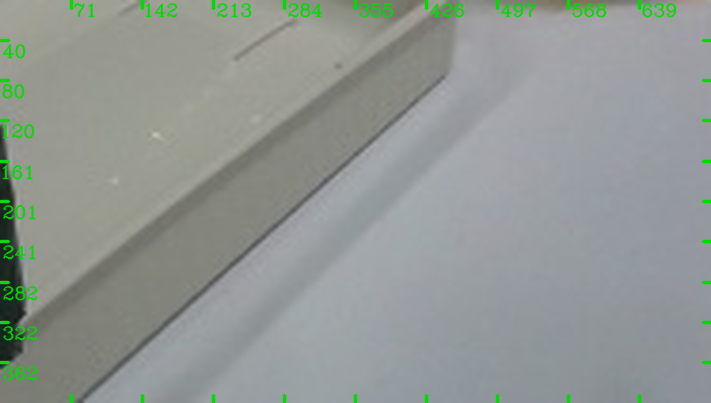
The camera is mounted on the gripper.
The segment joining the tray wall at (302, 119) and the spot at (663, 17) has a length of 16.8 cm.
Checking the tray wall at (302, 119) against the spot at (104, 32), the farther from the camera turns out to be the spot at (104, 32).
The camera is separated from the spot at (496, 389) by 19.5 cm.
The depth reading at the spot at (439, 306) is 21.4 cm.
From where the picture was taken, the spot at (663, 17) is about 31.3 cm away.
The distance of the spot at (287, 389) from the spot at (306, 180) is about 6.5 cm.
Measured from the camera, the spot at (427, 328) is 20.8 cm away.
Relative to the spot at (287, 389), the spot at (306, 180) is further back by 4.1 cm.
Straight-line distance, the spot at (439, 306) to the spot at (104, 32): 18.2 cm.
